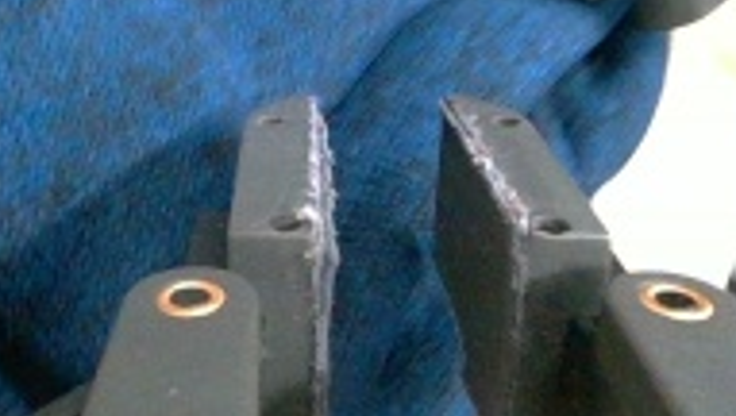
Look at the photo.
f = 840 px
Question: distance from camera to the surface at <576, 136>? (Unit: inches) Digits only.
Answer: 7.1

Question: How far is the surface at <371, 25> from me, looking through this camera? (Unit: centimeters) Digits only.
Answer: 16.4

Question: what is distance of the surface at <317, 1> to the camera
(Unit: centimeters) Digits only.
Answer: 15.5

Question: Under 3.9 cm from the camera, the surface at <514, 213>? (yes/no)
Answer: No

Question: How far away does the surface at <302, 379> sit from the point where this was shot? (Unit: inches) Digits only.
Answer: 3.1

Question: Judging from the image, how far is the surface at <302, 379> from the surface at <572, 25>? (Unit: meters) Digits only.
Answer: 0.126

